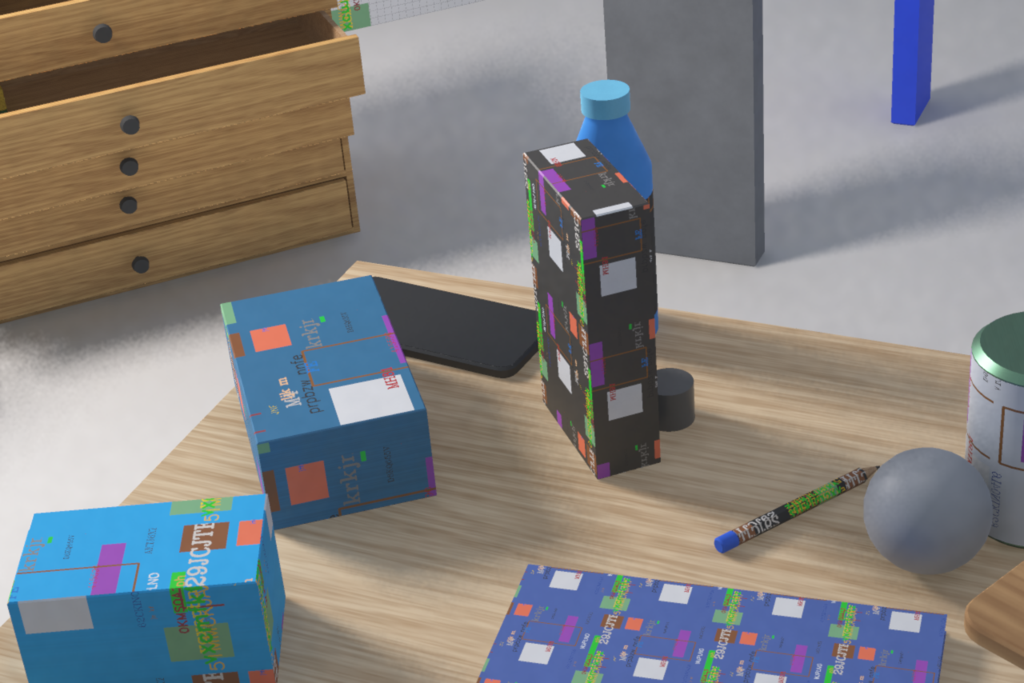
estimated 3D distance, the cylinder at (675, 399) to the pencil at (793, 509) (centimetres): 11
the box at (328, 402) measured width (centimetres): 10
